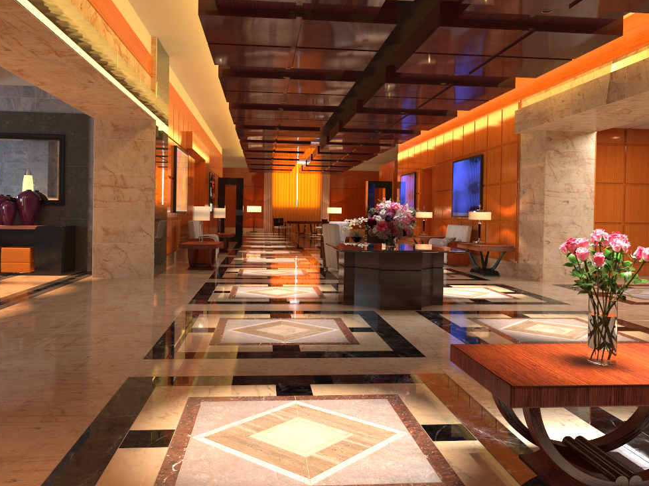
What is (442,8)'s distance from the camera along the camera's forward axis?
6452 mm

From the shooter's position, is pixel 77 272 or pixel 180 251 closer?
pixel 77 272

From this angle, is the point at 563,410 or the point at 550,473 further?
the point at 563,410

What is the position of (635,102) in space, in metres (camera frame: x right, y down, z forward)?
(4.17, -1.89, 7.84)

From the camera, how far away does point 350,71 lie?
9.26m

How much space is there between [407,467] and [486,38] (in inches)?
219

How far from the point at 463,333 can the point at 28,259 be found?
787 cm

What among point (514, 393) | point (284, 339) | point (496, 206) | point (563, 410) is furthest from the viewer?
point (496, 206)

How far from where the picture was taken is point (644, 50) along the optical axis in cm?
777

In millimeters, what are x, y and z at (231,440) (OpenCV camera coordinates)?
(-481, 1017, 3071)

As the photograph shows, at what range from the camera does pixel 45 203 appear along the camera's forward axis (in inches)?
431

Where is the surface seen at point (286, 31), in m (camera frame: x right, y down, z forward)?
(-0.44, -2.45, 6.72)

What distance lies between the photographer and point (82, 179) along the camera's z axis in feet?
36.1

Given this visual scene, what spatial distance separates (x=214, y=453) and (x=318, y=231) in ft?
105

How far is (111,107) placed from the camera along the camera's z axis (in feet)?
29.1

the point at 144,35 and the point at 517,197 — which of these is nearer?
the point at 144,35

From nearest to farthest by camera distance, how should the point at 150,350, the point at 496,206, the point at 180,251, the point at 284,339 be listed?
1. the point at 150,350
2. the point at 284,339
3. the point at 496,206
4. the point at 180,251

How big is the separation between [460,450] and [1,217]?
1017cm

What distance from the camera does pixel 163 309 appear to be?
23.1 feet

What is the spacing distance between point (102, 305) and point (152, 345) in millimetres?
2361

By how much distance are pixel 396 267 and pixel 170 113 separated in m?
6.92

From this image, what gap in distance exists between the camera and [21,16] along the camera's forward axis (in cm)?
467

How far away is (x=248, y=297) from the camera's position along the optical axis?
814 centimetres
